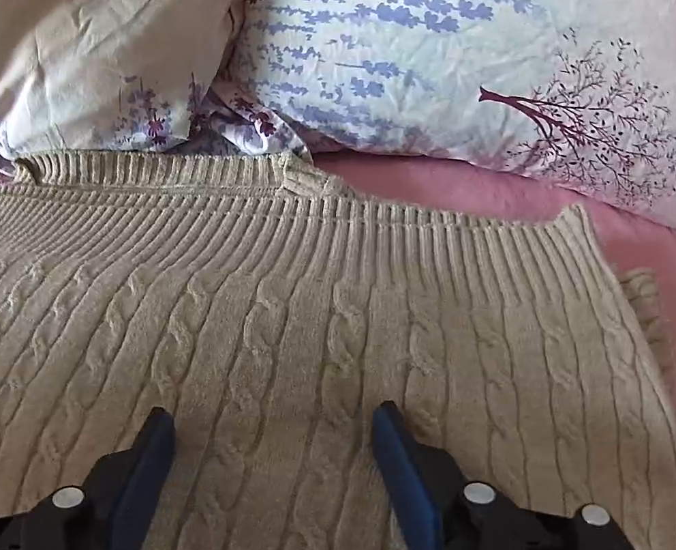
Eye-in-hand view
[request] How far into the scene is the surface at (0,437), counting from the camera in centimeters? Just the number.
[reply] 9.8
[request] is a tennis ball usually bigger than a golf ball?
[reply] yes, a tennis ball is bigger than a golf ball.
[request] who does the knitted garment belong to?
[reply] i can't tell who owns it from the photo.
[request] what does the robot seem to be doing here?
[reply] it looks like the gripper is about to handle or fold a piece of clothing laid out on a bed.
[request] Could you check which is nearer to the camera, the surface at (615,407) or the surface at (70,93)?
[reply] surface at (615,407)
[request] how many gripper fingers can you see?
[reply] there are two gripper fingers in view.
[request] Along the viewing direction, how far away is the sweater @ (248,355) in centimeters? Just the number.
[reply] 13.3
